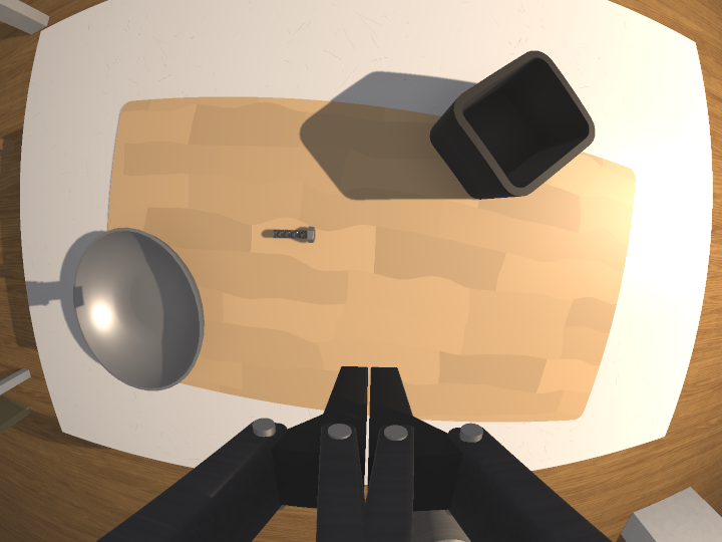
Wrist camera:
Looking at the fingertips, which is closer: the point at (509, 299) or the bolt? The answer is the bolt.
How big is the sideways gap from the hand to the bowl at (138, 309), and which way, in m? Roughly 0.247 meters to the left for the bowl.
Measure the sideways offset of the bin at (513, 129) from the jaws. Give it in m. Probably 0.135 meters to the right.
